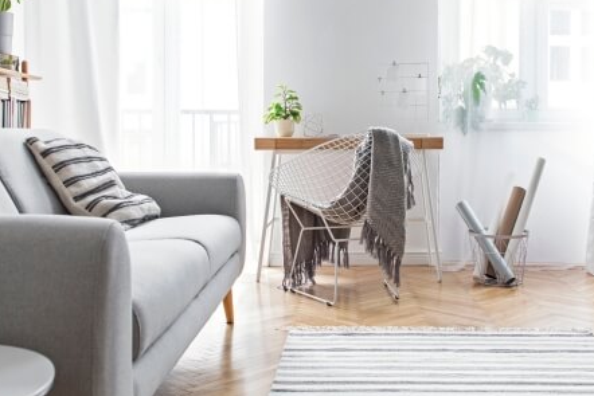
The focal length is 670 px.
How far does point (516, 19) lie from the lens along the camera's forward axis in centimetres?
383

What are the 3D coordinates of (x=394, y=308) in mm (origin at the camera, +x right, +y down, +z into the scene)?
(440, 491, 2975)

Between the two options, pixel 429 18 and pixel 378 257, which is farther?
pixel 429 18

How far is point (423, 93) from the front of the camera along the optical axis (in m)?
3.88

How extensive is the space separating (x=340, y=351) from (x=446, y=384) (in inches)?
17.8

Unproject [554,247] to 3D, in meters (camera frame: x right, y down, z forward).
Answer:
(1.56, 0.30, 3.94)

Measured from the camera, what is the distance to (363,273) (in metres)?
3.75

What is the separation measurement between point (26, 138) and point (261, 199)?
5.61ft

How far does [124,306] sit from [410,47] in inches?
119

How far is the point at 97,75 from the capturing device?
3838mm

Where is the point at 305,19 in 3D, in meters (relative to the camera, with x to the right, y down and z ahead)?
(0.06, -1.06, 3.92)

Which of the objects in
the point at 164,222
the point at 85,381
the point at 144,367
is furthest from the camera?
the point at 164,222

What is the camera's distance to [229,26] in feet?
12.9

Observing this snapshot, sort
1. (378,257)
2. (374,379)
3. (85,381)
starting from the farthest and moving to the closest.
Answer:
(378,257) → (374,379) → (85,381)

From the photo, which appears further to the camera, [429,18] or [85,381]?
[429,18]

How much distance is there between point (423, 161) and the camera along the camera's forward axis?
3587mm

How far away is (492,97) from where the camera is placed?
3.89 m

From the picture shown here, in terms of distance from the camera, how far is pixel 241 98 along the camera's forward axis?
153 inches

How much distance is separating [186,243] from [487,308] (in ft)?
5.16

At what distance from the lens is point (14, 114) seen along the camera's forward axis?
3279 mm

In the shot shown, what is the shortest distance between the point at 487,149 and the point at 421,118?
1.44 feet

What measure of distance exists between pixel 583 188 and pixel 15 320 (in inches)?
138

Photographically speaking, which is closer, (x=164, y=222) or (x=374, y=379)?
(x=374, y=379)
